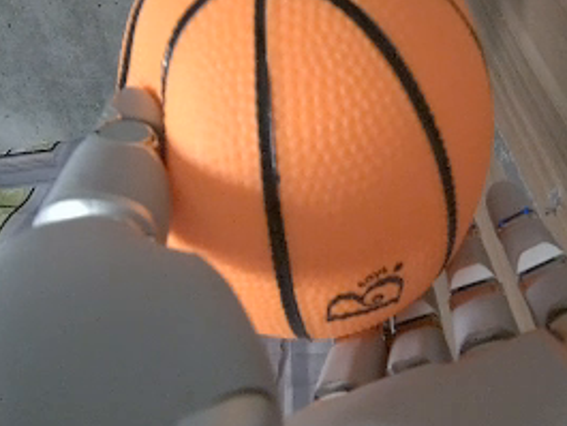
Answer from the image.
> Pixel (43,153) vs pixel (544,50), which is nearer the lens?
pixel (544,50)
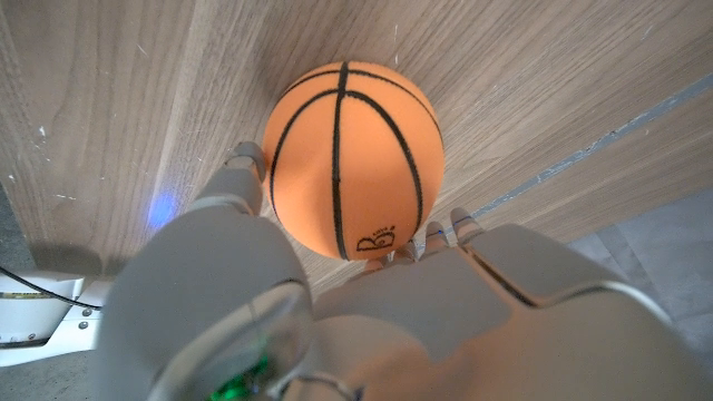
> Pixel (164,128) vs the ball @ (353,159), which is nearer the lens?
the ball @ (353,159)
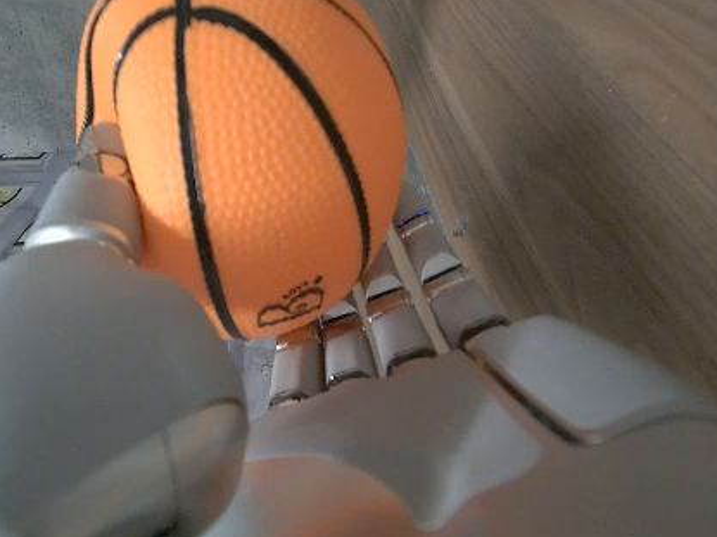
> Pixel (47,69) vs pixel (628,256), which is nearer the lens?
pixel (628,256)
